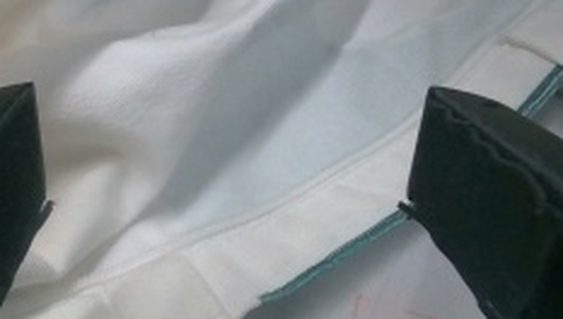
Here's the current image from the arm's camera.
**For the log: distance between the spot at pixel (349, 146) and the spot at pixel (554, 167)? (Unit: centimetres) Just the number.**
11.6

**Could you tell me how far apart the spot at pixel (310, 180) and the spot at pixel (498, 83) really are? (Unit: centimetres) Just the number.**
8.3

**Distance of the spot at pixel (349, 216) from the lens? (Unit: centimetres) Just the number.**
17.7

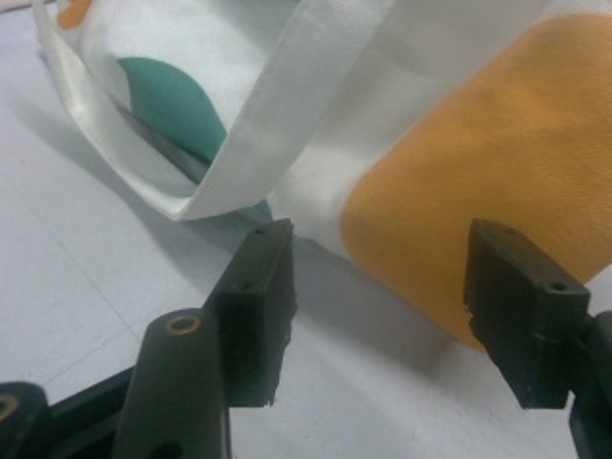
**For the log: distance between the spot at pixel (37, 371) and the spot at pixel (373, 373)? (Unit: centimetres) Just the number.**
12.3

**Could you tell me how far apart the spot at pixel (570, 350) and the spot at pixel (582, 111) really are? (Unit: centimetres) Just the number.**
6.7

**Distance of the spot at pixel (373, 373) from the lens? (Unit: centimetres) Just the number.**
15.5

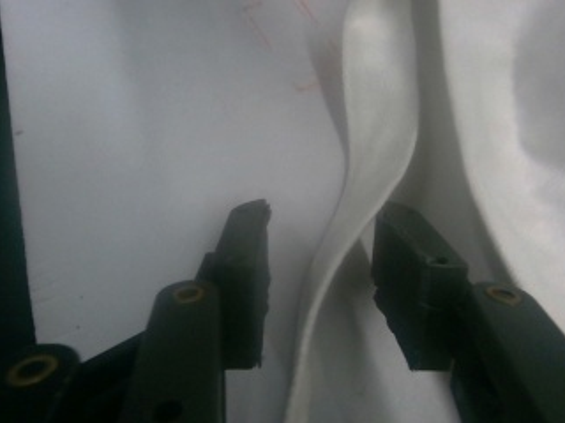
**For the log: distance between the spot at pixel (560, 29) and the spot at pixel (438, 305)? (Unit: centimetres) Just the number.**
8.3

**Could you tell me how far apart the spot at pixel (13, 256) and the spot at pixel (470, 143) really are? (Unit: centimetres) Just the number.**
13.3

**Distance of the spot at pixel (470, 143) from the lens? (Unit: centimetres) Just the number.**
10.6

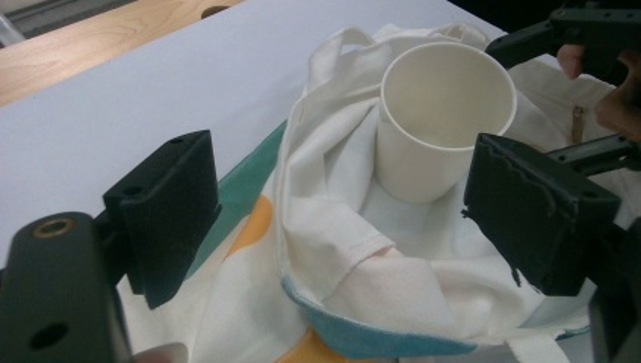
**For the log: distance between the spot at pixel (56, 23) and the spot at pixel (319, 88)? (Unit: centimetres) Just the number.**
157.2

**Could you tell me how far apart the spot at pixel (448, 156) and the spot at pixel (591, 44) really are? (Unit: centimetres) Just the number.**
12.0

**Distance of the spot at pixel (319, 88) from the lens? (Unit: centimetres) Just the number.**
20.6

